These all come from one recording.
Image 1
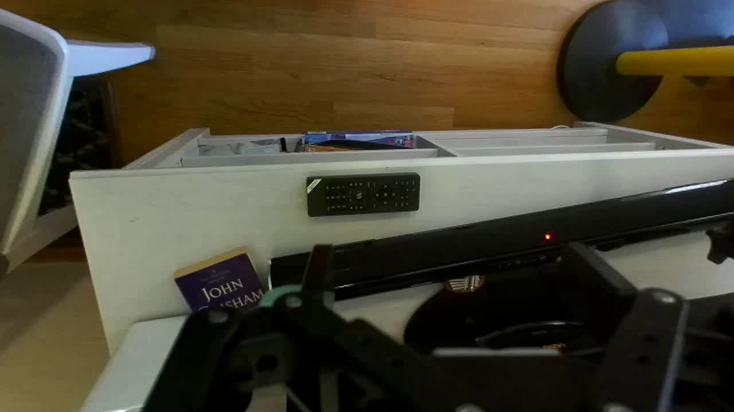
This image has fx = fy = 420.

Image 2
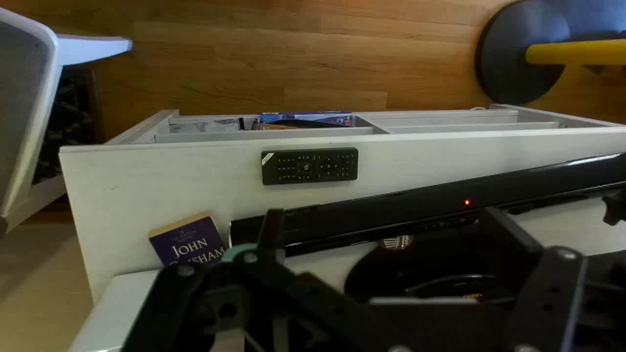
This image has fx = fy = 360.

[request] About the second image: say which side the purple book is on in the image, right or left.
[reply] Left
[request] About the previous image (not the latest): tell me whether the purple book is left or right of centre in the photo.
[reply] Left
